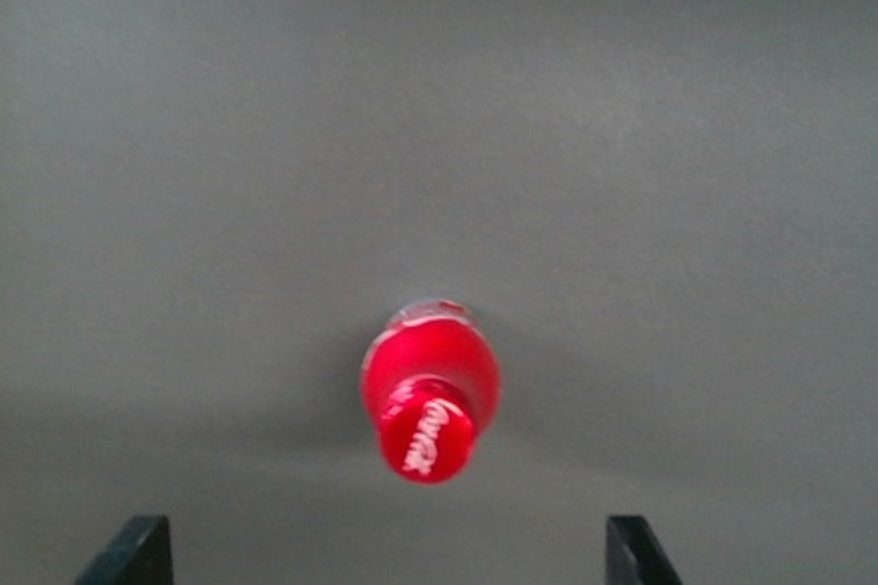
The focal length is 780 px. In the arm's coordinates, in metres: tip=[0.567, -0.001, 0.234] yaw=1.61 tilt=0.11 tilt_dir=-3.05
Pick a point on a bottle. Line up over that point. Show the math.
Bottle: pixel (415, 417)
Spot straight below the gripper: (396, 455)
Gap right in the image ≈ 0.005 m
Gap up in the image ≈ 0.011 m
Image right, in the arm's axes = (cos(yaw), sin(yaw)) = (cos(1.61), sin(1.61)) = (-0.039, 0.999)
Image up, in the arm's axes = (-sin(yaw), cos(yaw)) = (-0.999, -0.039)
Move = gap right * image right + gap up * image up = 0.005 * (-0.039, 0.999) + 0.011 * (-0.999, -0.039) = (-0.011, 0.005) m
Goal = tip + move = (0.567, -0.001) + (-0.011, 0.005) = (0.556, 0.004) m
Distance to move = sqrt((-0.011)^2 + 0.005^2) = 0.012 m
Lined up before the move (within 0.02 m)? 0.012 < 0.02, so yes
